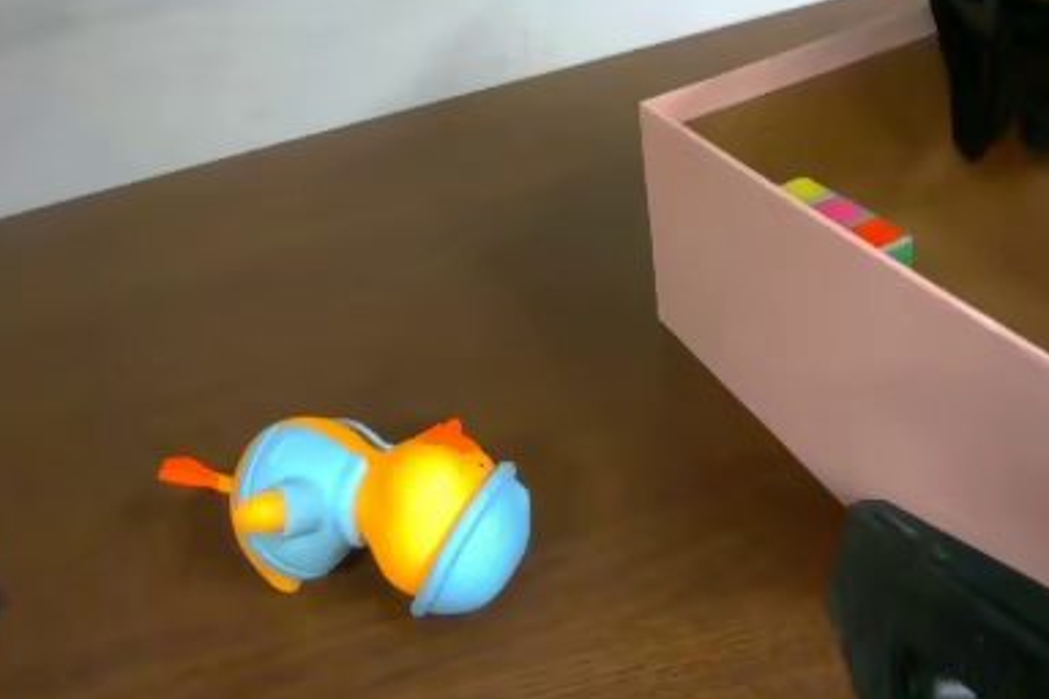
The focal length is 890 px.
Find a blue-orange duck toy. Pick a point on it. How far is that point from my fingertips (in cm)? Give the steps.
Where the fingertips would meet: pixel (411, 553), depth ~ 9.5 cm
Blue-orange duck toy: pixel (334, 492), depth ~ 27.6 cm
Forward = object depth - fingertip depth = 27.6 - 9.5 = 18.1 cm
Right of the fingertips ~ -2.6 cm
Down from the fingertips ~ 4.5 cm
Distance = sqrt(forward**2 + right**2 + down**2) = sqrt(18.1**2 + (-2.6)**2 + 4.5**2) = 18.8 cm
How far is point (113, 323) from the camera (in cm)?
47.5
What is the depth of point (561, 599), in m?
0.276
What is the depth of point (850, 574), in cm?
9.2
